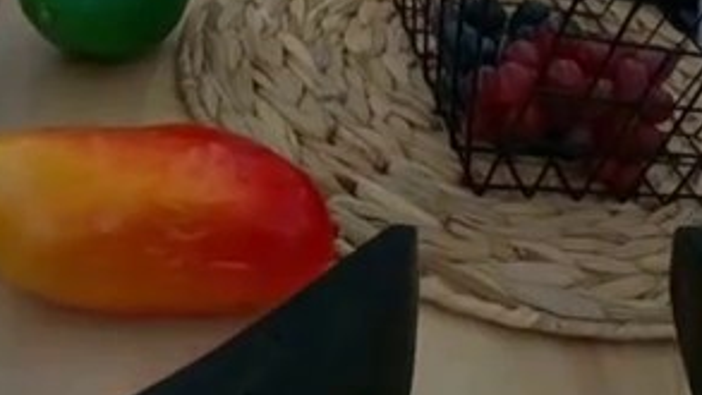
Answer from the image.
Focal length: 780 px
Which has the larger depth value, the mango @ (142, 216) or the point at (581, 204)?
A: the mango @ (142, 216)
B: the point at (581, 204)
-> B
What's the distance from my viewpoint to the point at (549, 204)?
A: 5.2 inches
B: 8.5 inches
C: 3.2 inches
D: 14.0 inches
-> D
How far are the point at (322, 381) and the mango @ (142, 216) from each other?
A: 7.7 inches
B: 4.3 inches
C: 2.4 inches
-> A
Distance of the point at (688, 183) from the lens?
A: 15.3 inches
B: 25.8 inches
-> A
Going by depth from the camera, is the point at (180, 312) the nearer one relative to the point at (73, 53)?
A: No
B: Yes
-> B
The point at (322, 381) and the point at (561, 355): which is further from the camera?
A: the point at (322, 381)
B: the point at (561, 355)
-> B
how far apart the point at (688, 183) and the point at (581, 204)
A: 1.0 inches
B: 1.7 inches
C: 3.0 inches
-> C
